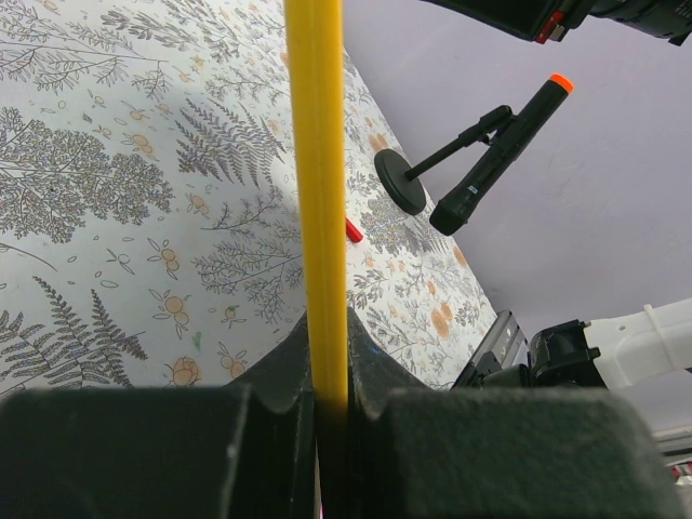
The camera sees the spot at pixel column 217, row 239 at a depth of 32.6 cm.
From the spot at pixel column 241, row 257 to the spot at pixel column 235, row 222 it is 3.4 cm.
A string stretched from the spot at pixel column 679, row 291 to the spot at pixel column 217, row 239 would measure 70.4 cm.
Relative to the camera, the spot at pixel column 646, row 344 sits at a depth of 41.5 cm.
The distance from the camera to the spot at pixel column 336, row 440 is 8.3 cm.
Of the spot at pixel column 679, row 291 and the spot at pixel column 241, row 257, the one sitting further away is the spot at pixel column 679, row 291.
Of the two, the spot at pixel column 235, row 222 and the spot at pixel column 95, row 105, the farther is the spot at pixel column 235, row 222.
